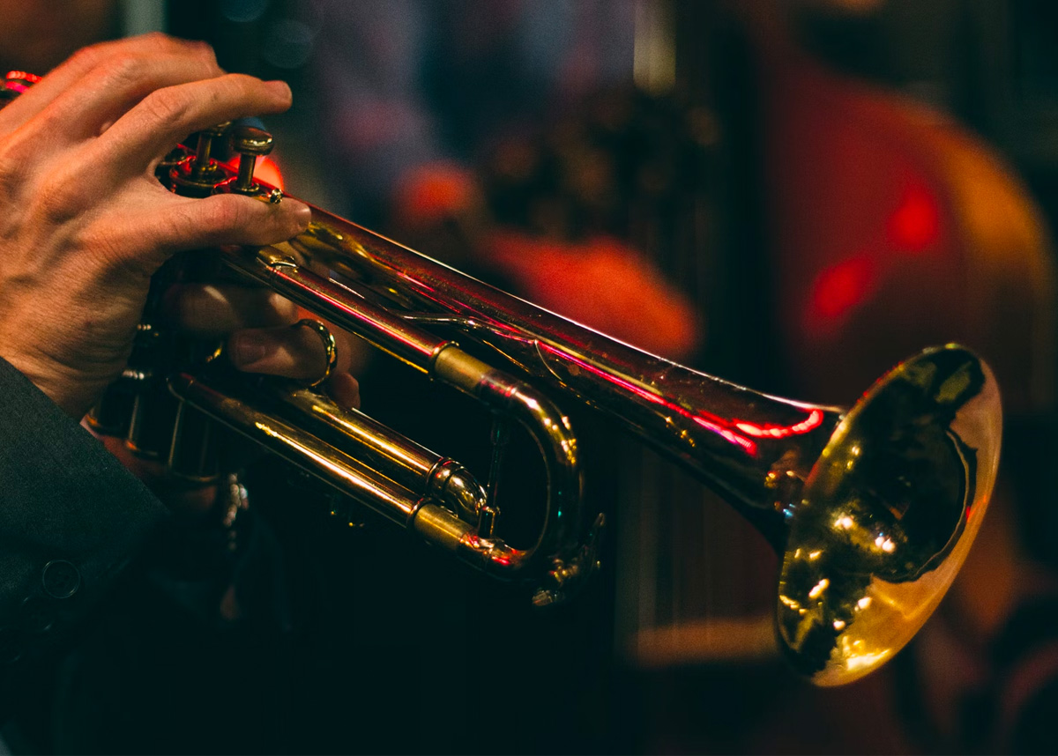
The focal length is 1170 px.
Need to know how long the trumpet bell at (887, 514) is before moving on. 0.125 metres
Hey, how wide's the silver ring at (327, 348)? 0.022 metres
